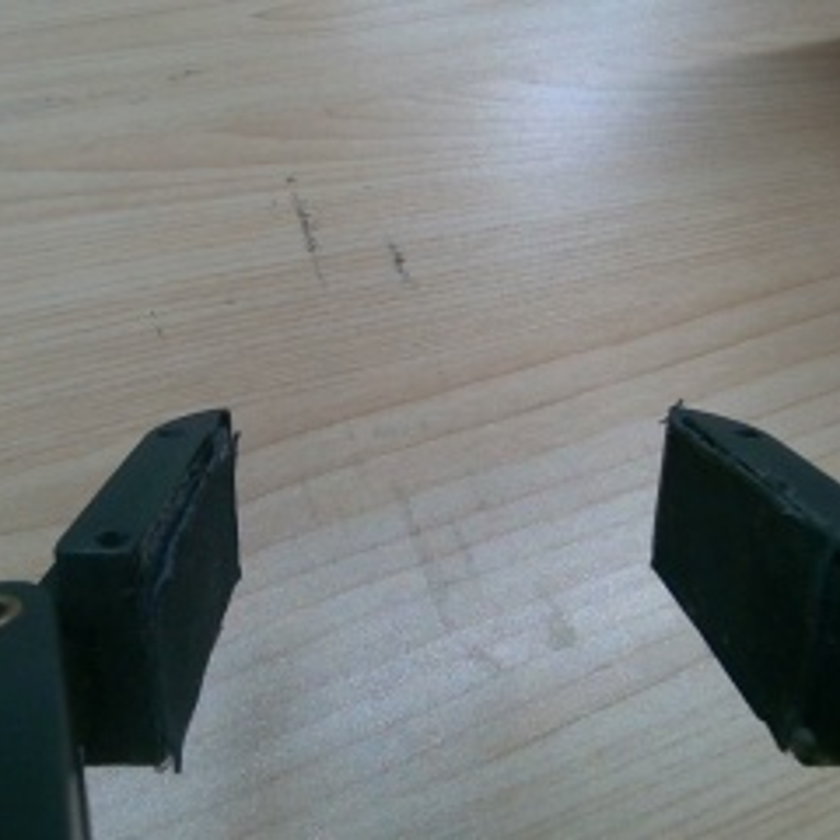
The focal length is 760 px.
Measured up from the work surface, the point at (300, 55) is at 0cm.
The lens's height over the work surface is 15cm.
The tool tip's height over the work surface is 5cm.
